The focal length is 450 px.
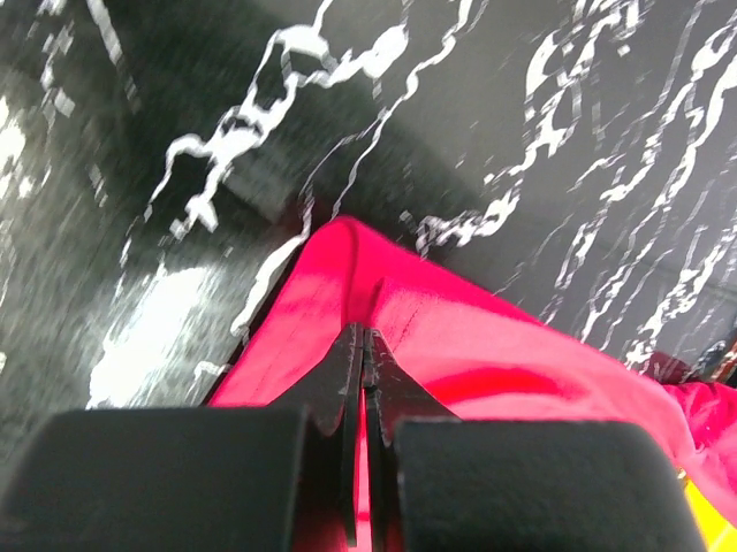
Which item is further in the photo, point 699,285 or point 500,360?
point 699,285

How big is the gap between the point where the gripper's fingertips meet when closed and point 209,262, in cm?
7.0

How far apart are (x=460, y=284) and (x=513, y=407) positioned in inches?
3.20

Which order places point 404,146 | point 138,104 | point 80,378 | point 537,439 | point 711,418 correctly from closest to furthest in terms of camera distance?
1. point 537,439
2. point 138,104
3. point 80,378
4. point 404,146
5. point 711,418

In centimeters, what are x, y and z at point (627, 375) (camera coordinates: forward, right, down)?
(30.6, 17.6, 6.6)

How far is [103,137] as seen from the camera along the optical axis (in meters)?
0.141

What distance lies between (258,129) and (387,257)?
2.91 inches

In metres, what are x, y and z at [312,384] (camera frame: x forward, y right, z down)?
(0.093, -0.012, 0.022)

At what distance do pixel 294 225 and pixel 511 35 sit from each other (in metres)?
0.133

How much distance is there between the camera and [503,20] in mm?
198

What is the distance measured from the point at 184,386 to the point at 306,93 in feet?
0.422

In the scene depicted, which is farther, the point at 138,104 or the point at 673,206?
the point at 673,206

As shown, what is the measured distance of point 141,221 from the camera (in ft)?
0.510

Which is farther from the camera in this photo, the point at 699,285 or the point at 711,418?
the point at 711,418

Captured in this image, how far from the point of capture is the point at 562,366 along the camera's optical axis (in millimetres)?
257

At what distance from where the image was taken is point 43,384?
0.159 m

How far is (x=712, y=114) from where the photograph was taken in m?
0.312

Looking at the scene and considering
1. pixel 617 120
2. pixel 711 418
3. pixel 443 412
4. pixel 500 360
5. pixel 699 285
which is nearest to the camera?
pixel 443 412

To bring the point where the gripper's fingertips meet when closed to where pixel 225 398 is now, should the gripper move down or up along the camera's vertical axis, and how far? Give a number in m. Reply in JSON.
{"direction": "down", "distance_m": 0.032}

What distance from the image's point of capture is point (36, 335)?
6.00 inches

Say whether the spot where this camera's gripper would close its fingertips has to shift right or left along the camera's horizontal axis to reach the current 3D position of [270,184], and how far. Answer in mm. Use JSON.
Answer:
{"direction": "left", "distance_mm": 37}

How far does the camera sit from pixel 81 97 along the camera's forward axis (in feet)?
0.441

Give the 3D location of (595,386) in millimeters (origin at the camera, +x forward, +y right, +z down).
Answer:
(287, 146, 69)

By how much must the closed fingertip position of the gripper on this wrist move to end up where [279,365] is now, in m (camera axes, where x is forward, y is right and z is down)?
(0.045, -0.037, 0.018)

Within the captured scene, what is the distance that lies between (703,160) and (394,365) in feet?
1.138

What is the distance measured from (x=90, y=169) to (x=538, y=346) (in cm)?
21.5

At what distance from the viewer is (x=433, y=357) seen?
0.647 ft
